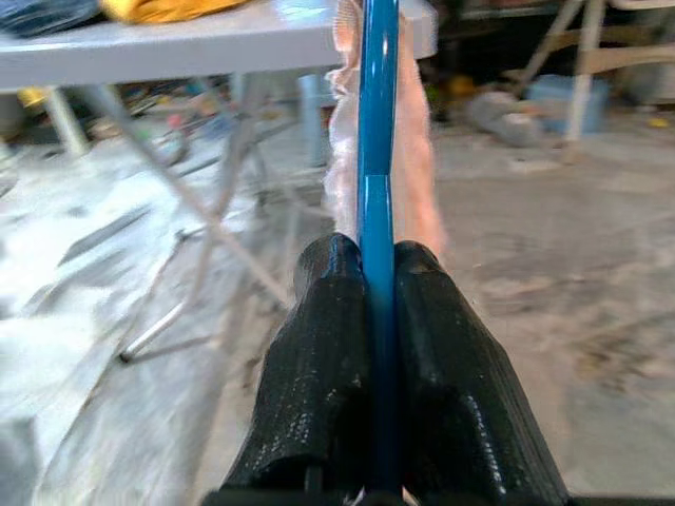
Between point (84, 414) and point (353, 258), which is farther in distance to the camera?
point (84, 414)

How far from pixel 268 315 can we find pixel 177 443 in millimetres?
379

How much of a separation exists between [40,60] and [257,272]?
56.6 cm

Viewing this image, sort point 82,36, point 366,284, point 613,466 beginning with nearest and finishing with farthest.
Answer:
point 366,284 < point 82,36 < point 613,466

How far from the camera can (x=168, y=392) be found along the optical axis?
0.999 meters

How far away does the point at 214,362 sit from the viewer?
1055mm

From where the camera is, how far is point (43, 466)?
0.890 metres

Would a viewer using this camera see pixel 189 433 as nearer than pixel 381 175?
No

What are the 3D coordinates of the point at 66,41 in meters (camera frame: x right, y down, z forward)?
(-0.305, -0.234, 0.480)

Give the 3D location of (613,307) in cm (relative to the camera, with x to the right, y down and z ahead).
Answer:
(71.3, 15.1, 109.1)

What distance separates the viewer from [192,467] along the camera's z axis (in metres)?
0.863

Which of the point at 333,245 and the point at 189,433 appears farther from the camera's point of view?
the point at 189,433

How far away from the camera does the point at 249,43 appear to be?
482 mm

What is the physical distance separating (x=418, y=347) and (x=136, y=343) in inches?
44.85

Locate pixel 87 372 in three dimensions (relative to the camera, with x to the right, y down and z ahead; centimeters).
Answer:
(-62.3, 30.9, 105.9)

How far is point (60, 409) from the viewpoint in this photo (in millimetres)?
987

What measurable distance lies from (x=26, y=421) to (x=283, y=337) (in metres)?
1.204

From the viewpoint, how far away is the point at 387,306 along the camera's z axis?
0.248ft

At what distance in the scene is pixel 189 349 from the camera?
3.584ft

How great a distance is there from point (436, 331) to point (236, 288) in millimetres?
1236

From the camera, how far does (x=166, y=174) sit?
810 millimetres

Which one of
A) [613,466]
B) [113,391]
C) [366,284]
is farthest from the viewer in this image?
[113,391]

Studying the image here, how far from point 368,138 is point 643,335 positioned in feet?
3.916
